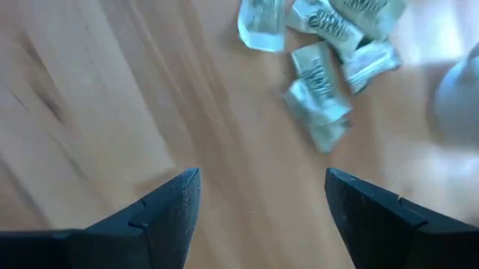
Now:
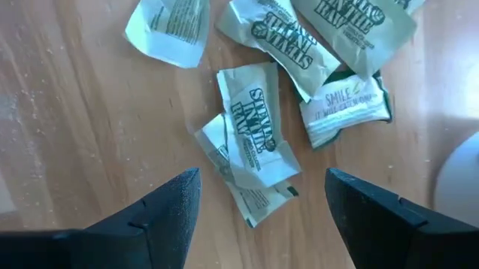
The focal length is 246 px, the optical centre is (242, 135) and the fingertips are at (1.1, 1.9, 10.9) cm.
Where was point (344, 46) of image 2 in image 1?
[365, 23]
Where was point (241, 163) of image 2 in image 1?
[316, 108]
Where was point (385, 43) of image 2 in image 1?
[389, 18]
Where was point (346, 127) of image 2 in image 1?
[372, 76]
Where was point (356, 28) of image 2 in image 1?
[370, 12]
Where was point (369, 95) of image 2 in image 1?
[384, 53]
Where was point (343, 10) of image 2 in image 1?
[361, 1]
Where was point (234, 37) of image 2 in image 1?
[298, 28]
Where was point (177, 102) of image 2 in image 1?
[268, 77]
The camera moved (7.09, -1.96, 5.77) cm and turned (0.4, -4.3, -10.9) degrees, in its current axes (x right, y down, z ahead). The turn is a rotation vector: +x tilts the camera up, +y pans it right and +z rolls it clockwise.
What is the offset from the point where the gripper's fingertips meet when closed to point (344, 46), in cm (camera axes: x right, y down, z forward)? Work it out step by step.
Same point in image 1: (365, 23)
Lens distortion: small
Corrected for the turn = (365, 23) rotated by (-0.4, 4.3, 10.9) degrees = (409, 48)
Parallax in x = 409 − 344 = 65 px
Pixels from centre = 409 − 242 = 167 px
Depth = (focal length × move right − pixels from centre × move ahead) ÷ parallax = (246 × 7.09 − 167 × 5.77) ÷ 65 = (1744.14 − 963.59) ÷ 65 = 780.55 ÷ 65 = 12.0 cm
Right of the camera = (x − centre x) × depth ÷ focal length = (344 − 242) × 12.0 ÷ 246 = 5.0 cm
Down from the camera = (y − centre y) × depth ÷ focal length = (46 − 135) × 12.0 ÷ 246 = -4.3 cm
From the fingertips = (right, down, depth) − fingertips = (5.0, -4.3, 12.0) − (1.1, 1.9, 10.9) = (3.9, -6.2, 1.1) cm
Would closing now pinch that exact spot? no
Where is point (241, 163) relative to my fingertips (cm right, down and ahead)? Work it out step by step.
Same point in image 1: (316, 108)
Lens distortion: small
Corrected for the turn = (316, 108) rotated by (-0.4, 4.3, 10.9) degrees = (340, 126)
Parallax in x = 340 − 241 = 99 px
Pixels from centre = 340 − 242 = 98 px
Depth = (focal length × move right − pixels from centre × move ahead) ÷ parallax = (246 × 7.09 − 98 × 5.77) ÷ 99 = (1744.14 − 565.46) ÷ 99 = 1178.68 ÷ 99 = 11.9 cm
Right of the camera = (x − centre x) × depth ÷ focal length = (241 − 242) × 11.9 ÷ 246 = 0.0 cm
Down from the camera = (y − centre y) × depth ÷ focal length = (163 − 135) × 11.9 ÷ 246 = 1.4 cm
From the fingertips = (right, down, depth) − fingertips = (0.0, 1.4, 11.9) − (1.1, 1.9, 10.9) = (-1.1, -0.5, 1.0) cm
Would closing now pinch that exact spot? maybe
